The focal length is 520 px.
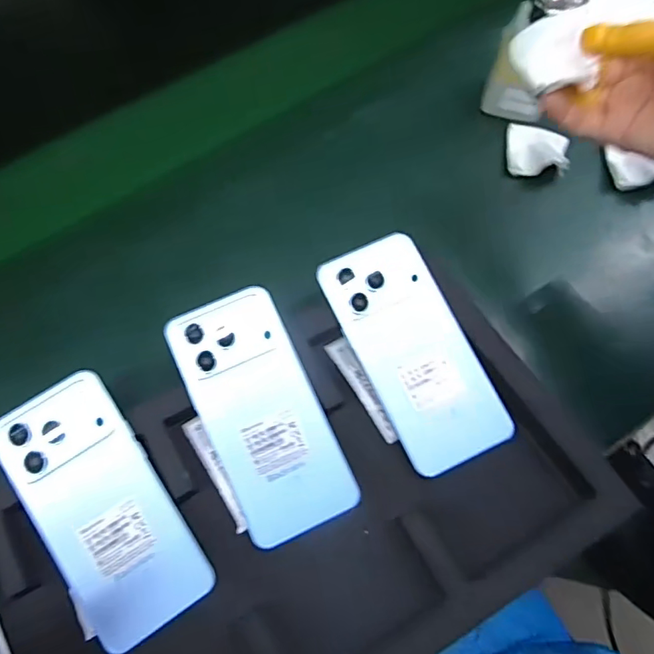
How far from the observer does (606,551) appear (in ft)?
1.878

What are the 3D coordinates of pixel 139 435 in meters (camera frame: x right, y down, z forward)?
(-0.126, 0.072, 0.330)

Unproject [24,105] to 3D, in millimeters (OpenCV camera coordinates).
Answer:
(-611, -445, 965)

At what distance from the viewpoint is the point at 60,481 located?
1.019ft

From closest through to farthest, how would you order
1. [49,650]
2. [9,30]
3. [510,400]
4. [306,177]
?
[49,650]
[510,400]
[306,177]
[9,30]

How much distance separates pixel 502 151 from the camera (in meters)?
0.489

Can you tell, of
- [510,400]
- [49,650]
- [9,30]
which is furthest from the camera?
[9,30]

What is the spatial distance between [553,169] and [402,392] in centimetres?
25.5

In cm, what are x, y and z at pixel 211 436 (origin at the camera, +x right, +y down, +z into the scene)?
(-7.9, 7.3, 33.9)

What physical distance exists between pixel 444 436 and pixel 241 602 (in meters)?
0.168

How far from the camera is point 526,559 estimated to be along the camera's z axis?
33.5cm

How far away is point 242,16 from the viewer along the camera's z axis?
1078 mm

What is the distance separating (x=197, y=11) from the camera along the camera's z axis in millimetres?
1064

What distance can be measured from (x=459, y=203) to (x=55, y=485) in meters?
0.399

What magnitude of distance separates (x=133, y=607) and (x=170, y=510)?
0.059m

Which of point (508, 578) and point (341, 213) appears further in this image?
point (341, 213)

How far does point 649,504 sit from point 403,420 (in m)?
0.331

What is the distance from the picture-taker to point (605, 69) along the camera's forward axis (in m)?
0.362

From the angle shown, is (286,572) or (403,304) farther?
(403,304)

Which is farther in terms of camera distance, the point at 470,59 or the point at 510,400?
the point at 470,59

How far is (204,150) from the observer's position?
1.496 ft

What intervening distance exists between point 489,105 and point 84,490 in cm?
46.7

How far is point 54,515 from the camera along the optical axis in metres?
0.305
